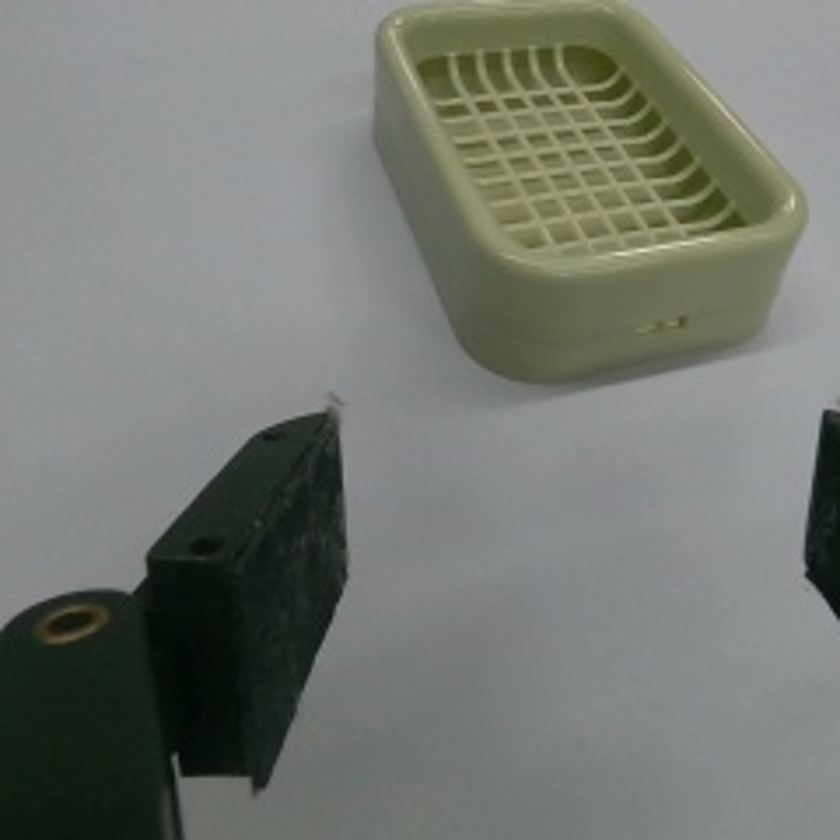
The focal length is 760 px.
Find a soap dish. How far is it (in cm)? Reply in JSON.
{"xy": [603, 201], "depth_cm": 20.2}
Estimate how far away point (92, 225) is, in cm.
19.9
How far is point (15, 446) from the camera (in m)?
0.156
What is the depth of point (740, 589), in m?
0.152
